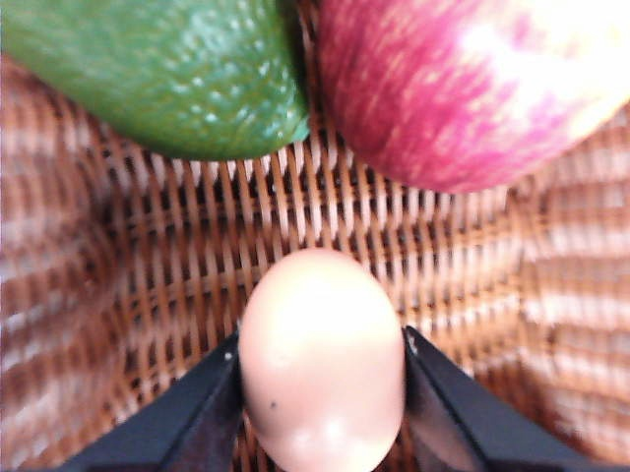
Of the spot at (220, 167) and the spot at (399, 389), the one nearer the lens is the spot at (399, 389).
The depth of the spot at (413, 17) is 0.075 meters.
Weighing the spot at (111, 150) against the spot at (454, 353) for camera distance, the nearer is the spot at (111, 150).
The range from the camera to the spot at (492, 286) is 0.153 meters.
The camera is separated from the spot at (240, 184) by 0.137 meters.
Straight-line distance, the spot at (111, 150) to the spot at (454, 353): 0.126 meters.
